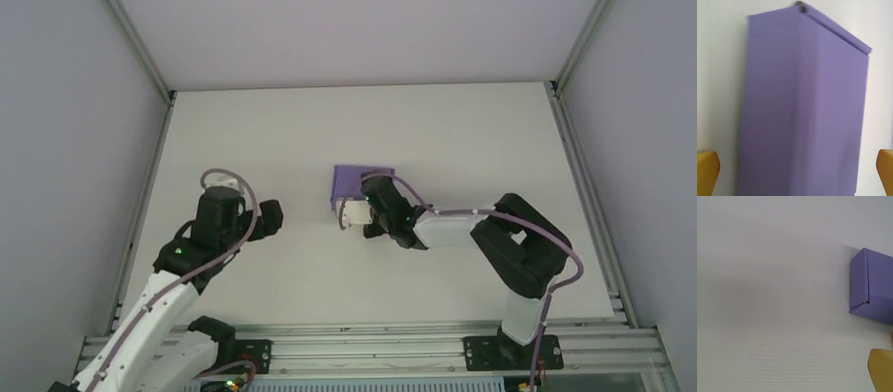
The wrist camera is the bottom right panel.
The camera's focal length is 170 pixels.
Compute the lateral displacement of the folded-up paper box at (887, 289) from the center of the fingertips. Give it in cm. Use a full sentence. Seen from the wrist camera, the folded-up paper box at (887, 289) is offset from the fingertips by 16.5cm to the right.
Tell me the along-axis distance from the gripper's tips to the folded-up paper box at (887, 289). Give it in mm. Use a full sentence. The along-axis distance from the fingertips to the folded-up paper box at (887, 289) works out to 172mm.
